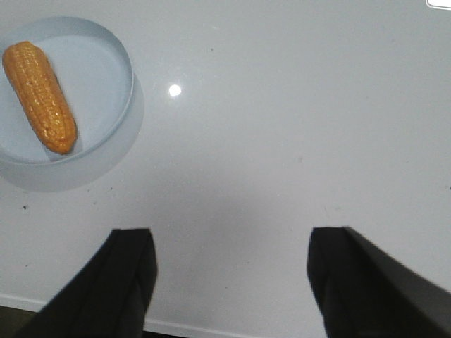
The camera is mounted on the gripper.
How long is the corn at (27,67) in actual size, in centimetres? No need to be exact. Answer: 13 centimetres.
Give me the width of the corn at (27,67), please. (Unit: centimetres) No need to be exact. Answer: 4 centimetres.
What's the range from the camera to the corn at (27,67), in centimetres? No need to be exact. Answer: 36 centimetres.
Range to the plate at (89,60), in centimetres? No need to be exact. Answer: 41 centimetres.
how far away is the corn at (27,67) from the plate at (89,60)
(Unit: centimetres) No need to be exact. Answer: 7 centimetres.
